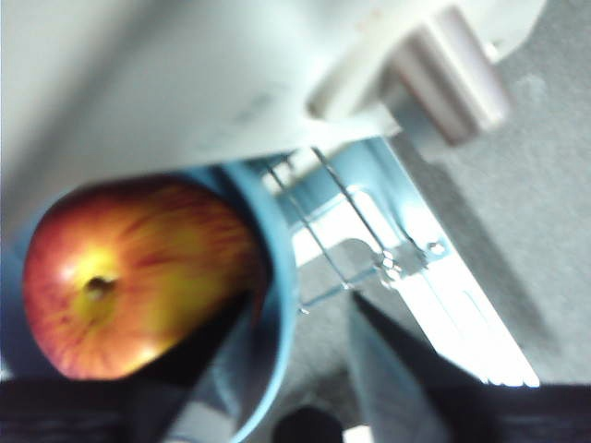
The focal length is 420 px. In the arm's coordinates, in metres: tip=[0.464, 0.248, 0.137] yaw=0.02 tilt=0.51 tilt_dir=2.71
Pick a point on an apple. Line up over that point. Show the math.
Apple: pixel (129, 278)
Spot straight below the gripper: (302, 300)
Error right in the picture ≈ -0.034 m
Error up in the picture ≈ 0.013 m
Picture right, in the arm's axes = (cos(yaw), sin(yaw)) = (cos(0.02), sin(0.02)) = (1.000, 0.020)
Picture up, in the arm's axes = (-sin(yaw), cos(yaw)) = (-0.020, 1.000)
Move = error right × picture right + error up × picture up = -0.034 × (1.000, 0.020) + 0.013 × (-0.020, 1.000) = (-0.034, 0.012) m
Target = tip + move = (0.464, 0.248) + (-0.034, 0.012) = (0.430, 0.260) m
Distance to move = √((-0.034)² + 0.012²) = 0.036 m
Lined up to begin with (within 0.02 m)? 0.036 ≥ 0.02, so no
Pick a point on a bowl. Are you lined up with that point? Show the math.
Bowl: pixel (277, 278)
Spot straight below the gripper: (302, 300)
Error right in the picture ≈ -0.004 m
Error up in the picture ≈ 0.009 m
Picture right, in the arm's axes = (cos(yaw), sin(yaw)) = (cos(0.02), sin(0.02)) = (1.000, 0.020)
Picture up, in the arm's axes = (-sin(yaw), cos(yaw)) = (-0.020, 1.000)
Move = error right × picture right + error up × picture up = -0.004 × (1.000, 0.020) + 0.009 × (-0.020, 1.000) = (-0.004, 0.009) m
Target = tip + move = (0.464, 0.248) + (-0.004, 0.009) = (0.460, 0.257) m
Distance to move = √((-0.004)² + 0.009²) = 0.010 m
Lined up (within 0.02 m)? 0.010 < 0.02, so yes
